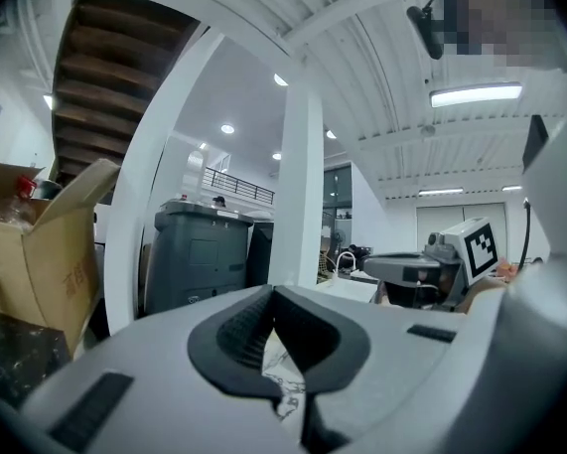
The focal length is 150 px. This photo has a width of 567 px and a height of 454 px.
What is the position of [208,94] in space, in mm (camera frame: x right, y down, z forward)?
(-2301, -4070, 3273)

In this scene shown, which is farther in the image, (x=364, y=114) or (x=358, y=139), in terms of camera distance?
(x=358, y=139)

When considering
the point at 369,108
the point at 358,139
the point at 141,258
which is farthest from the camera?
the point at 358,139

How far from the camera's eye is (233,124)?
4720 mm

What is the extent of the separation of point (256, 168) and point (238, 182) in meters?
1.146

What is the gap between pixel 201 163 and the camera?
1.631 metres

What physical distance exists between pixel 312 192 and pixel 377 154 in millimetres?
2658

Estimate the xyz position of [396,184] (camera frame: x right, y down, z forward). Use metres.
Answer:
(3.106, -1.104, 3.471)

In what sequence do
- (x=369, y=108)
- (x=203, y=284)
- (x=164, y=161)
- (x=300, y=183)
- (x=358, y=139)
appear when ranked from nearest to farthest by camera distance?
(x=203, y=284) → (x=300, y=183) → (x=164, y=161) → (x=369, y=108) → (x=358, y=139)

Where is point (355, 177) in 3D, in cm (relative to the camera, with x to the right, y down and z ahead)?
(308.6, -205.2, 580.2)

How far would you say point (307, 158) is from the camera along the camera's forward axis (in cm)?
87.4

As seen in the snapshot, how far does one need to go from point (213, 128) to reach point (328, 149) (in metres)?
4.709

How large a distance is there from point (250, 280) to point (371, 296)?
106.3 cm

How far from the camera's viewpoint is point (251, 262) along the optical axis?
1.248 m

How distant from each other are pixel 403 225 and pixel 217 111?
7.750 meters

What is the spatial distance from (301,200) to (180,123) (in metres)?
6.397

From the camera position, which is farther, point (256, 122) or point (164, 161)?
point (256, 122)

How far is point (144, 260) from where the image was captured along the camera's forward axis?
1.093 meters

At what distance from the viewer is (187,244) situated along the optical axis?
655 millimetres

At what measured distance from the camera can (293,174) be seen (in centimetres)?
93.7

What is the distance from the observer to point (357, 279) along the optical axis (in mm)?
2016

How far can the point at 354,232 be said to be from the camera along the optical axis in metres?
5.719

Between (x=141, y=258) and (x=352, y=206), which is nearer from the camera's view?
(x=141, y=258)
